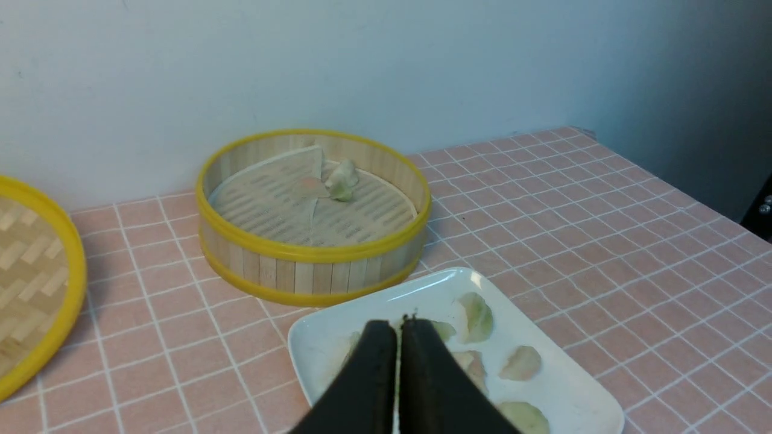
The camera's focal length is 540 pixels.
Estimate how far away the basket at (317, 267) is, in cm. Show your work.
Real size ≈ 23.2 cm
Edge pixels: (201, 218), (427, 218)
Size in the image = 427 - 201 = 226 px
Depth = focal length · real size / size in the image = 540 · 23.2 / 226 = 55.4 cm
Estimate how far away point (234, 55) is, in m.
0.615
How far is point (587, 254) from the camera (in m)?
0.689
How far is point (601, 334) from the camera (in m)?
0.570
